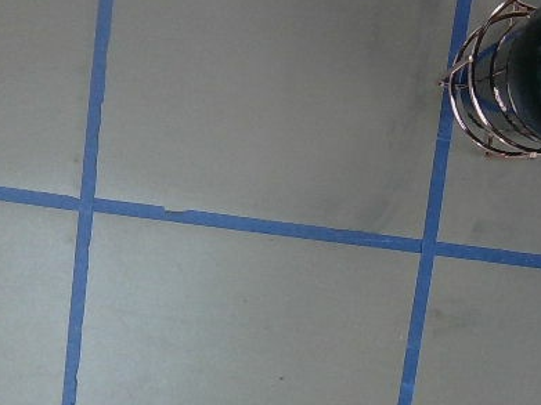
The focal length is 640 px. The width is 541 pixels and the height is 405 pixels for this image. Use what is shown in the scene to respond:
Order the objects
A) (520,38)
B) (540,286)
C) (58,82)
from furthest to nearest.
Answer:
(58,82) > (540,286) > (520,38)

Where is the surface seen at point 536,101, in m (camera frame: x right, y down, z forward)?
(0.118, -0.045, 0.278)

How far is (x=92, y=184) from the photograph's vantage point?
18.50 inches

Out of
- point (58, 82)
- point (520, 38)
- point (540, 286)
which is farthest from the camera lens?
point (58, 82)

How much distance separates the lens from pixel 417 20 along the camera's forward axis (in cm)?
43.9

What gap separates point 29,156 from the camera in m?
0.474

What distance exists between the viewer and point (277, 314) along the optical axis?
461mm

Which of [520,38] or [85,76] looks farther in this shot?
[85,76]

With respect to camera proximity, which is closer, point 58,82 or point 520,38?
point 520,38

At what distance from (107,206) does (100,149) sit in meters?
0.040

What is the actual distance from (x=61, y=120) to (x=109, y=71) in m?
0.049

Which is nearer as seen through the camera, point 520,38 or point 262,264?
point 520,38

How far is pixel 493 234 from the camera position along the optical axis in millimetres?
440

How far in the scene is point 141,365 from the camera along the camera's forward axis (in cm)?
47.3

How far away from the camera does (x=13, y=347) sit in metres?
0.483

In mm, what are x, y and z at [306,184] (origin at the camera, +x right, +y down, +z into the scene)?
(25, -13, 453)

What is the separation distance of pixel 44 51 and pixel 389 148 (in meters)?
0.247

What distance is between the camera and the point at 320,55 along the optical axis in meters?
0.448

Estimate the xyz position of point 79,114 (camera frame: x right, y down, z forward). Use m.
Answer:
(-0.131, -0.061, 0.468)

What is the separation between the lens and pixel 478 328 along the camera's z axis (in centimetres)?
44.5

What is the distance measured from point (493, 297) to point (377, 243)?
3.66 inches

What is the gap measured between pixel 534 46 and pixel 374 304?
230mm

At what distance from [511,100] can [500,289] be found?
192 mm
